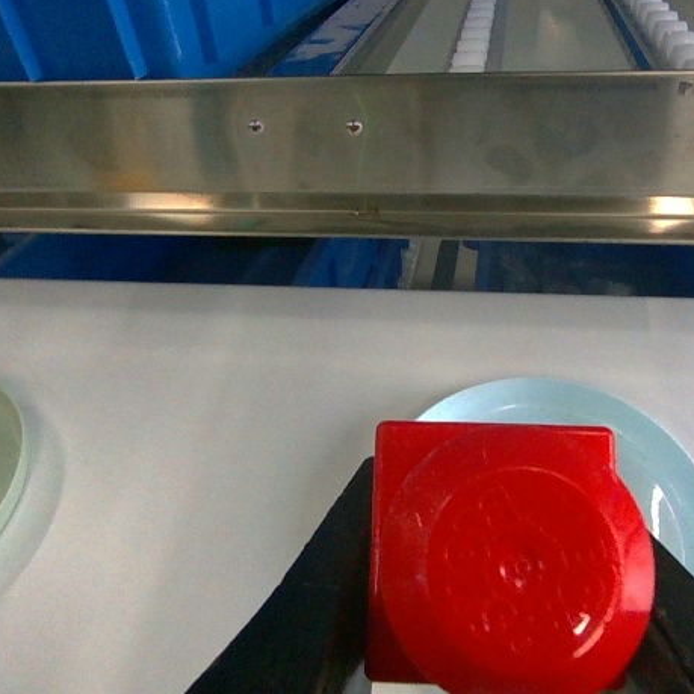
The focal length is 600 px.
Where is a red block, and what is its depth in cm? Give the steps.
Position in the image: (513, 566)
Endpoints: (372, 556), (653, 563)
Span in the image = sqrt((653 - 372)^2 + (563 - 556)^2) = 281 px
Real span ≈ 3.1 cm
Depth = focal length * real span / span in the image = 600 * 3.1 / 281 = 6.6 cm
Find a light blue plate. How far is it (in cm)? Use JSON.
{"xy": [673, 496], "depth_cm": 32.9}
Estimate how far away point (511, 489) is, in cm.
6.6
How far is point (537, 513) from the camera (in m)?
0.07
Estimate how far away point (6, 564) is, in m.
0.34
